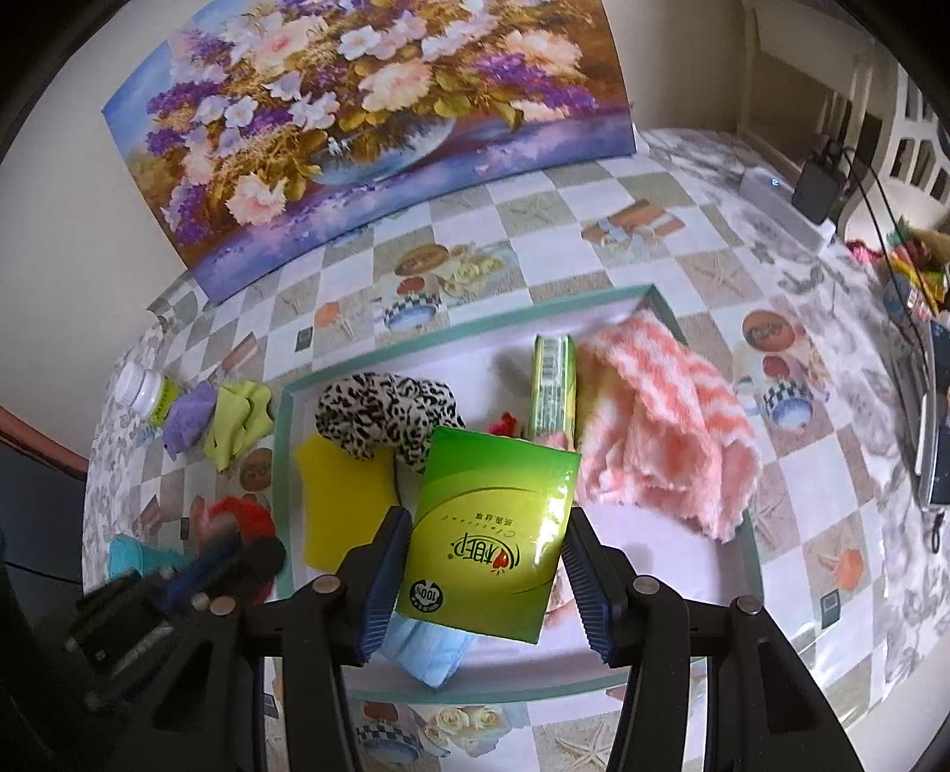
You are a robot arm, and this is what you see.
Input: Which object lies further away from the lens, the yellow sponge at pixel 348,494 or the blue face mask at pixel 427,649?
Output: The yellow sponge.
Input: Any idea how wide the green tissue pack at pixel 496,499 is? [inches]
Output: Roughly 1.8 in.
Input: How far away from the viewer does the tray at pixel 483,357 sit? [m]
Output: Roughly 0.259 m.
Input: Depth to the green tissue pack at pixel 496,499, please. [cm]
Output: Roughly 10.5 cm.
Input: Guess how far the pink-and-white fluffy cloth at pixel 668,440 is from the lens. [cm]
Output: Roughly 15.4 cm.
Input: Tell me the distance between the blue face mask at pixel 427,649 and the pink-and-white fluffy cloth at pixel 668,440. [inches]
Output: Roughly 6.8 in.
